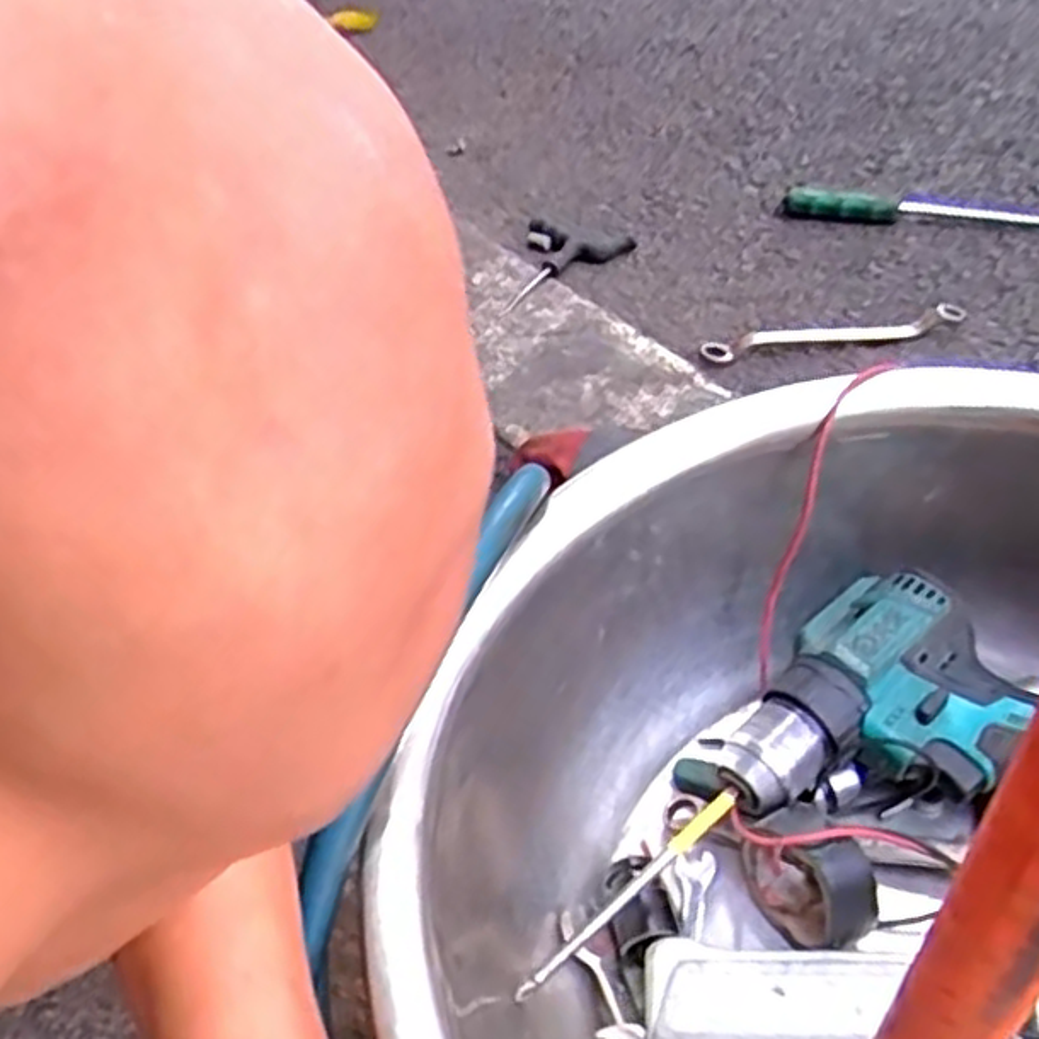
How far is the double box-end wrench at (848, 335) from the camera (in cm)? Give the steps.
Opposite edges: (699, 356), (966, 315)
Physical size parallel to the image plane ≈ 19.9 cm
Apparent size = √((966 - 699)² + (356 - 315)²) = 270 px
Focal length ≈ 1040 px
Depth = focal length · physical size / apparent size = 1040 · 19.9 / 270 = 76.7 cm
